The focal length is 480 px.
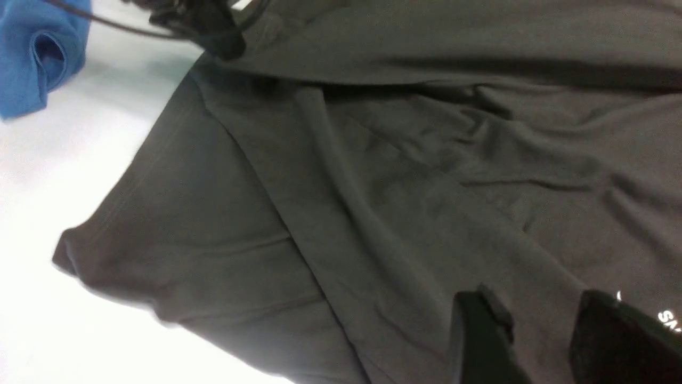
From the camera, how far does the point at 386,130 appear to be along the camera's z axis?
1.418 ft

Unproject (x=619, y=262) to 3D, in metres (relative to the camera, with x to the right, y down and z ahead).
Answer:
(0.197, 0.045, 0.356)

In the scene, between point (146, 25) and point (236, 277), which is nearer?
point (236, 277)

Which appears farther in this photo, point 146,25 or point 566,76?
point 146,25

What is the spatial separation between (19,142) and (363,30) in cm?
37.8

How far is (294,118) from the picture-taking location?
0.455 meters

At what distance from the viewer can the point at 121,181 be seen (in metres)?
0.461

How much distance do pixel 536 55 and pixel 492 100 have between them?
58 mm

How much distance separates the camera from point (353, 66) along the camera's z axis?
0.467 metres

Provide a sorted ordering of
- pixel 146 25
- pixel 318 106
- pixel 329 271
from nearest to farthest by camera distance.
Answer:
pixel 329 271 < pixel 318 106 < pixel 146 25

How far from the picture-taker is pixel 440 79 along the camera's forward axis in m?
0.440

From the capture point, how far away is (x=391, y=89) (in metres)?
0.450

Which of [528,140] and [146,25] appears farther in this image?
[146,25]

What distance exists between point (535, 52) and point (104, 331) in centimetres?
44.0

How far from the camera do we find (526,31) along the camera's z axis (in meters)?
0.450

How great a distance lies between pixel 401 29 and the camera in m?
0.472

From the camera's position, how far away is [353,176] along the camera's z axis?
41.7 cm

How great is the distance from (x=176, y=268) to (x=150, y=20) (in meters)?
0.197

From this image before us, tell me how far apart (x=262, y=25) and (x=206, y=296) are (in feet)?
0.952

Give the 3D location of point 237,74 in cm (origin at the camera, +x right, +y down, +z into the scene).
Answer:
(-11.4, -12.7, 48.8)

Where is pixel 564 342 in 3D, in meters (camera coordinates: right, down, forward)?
(0.149, 0.099, 0.338)

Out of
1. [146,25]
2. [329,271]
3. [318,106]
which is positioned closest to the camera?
[329,271]

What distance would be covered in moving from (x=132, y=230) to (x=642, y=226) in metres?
0.418
